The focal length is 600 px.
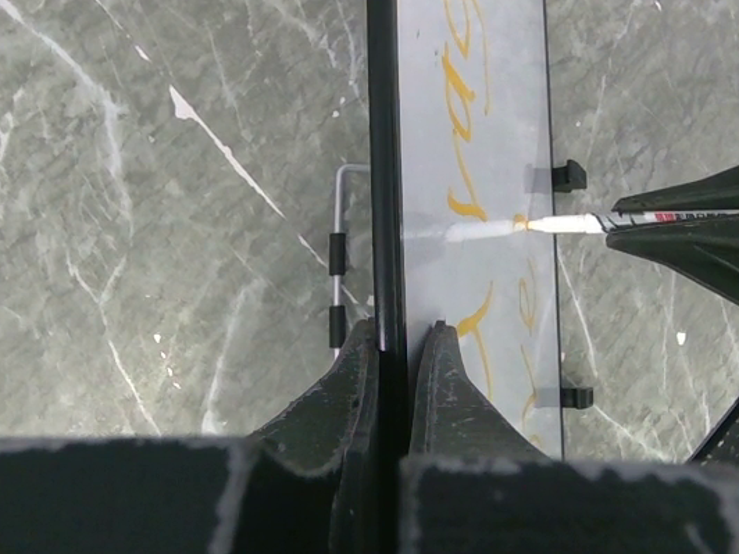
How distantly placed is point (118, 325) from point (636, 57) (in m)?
0.41

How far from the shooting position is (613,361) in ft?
1.39

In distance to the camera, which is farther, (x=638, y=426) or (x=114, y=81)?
(x=638, y=426)

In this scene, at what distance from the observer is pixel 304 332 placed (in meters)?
0.38

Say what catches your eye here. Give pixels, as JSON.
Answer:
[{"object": "whiteboard", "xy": [502, 110]}]

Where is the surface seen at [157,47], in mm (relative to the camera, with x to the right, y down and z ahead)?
(-124, -136, 366)

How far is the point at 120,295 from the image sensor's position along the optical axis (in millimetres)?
355

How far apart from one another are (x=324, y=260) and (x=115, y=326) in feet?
0.41

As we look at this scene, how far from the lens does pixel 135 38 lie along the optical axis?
0.36 meters

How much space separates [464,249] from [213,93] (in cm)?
25.7

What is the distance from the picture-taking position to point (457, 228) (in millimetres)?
165

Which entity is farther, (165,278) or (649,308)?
(649,308)

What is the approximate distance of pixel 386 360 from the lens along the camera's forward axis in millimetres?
114

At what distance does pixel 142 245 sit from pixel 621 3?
0.39m

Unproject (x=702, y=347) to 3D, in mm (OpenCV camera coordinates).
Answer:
(260, 56, 442)

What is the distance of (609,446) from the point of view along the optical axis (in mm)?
420

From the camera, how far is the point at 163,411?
35.8 cm

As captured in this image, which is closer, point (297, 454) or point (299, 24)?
point (297, 454)
